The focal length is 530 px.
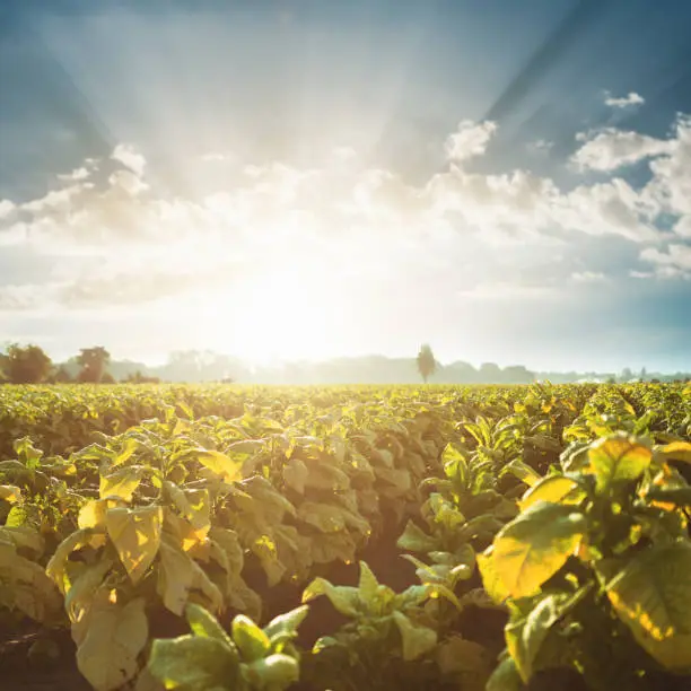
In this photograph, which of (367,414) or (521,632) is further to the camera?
(367,414)

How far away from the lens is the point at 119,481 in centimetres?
287

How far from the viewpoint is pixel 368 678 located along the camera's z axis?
249cm

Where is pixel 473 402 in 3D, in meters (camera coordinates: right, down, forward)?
(2.76, 1.23, 11.35)

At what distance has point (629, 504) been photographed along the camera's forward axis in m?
2.05

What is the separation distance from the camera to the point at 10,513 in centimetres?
358

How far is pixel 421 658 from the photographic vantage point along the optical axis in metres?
2.66

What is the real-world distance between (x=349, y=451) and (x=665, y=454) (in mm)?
3207

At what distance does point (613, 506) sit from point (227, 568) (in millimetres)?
1920

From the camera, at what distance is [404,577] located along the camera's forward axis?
16.2 ft

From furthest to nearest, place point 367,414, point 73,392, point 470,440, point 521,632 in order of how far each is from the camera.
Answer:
point 73,392, point 470,440, point 367,414, point 521,632

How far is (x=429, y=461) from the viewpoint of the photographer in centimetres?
710

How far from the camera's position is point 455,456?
178 inches

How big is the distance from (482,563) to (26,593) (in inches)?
109

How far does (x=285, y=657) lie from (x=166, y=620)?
1420mm

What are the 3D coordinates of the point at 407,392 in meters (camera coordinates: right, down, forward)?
(2.12, 1.62, 18.19)

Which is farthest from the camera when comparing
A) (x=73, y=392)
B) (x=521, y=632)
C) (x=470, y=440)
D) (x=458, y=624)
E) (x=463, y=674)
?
(x=73, y=392)

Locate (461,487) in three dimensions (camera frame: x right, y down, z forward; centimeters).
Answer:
(95, 116, 433)

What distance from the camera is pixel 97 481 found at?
5.48m

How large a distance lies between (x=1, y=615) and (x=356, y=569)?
285 centimetres

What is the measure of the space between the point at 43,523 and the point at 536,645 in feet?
10.6

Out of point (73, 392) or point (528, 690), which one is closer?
point (528, 690)

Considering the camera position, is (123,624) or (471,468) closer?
(123,624)
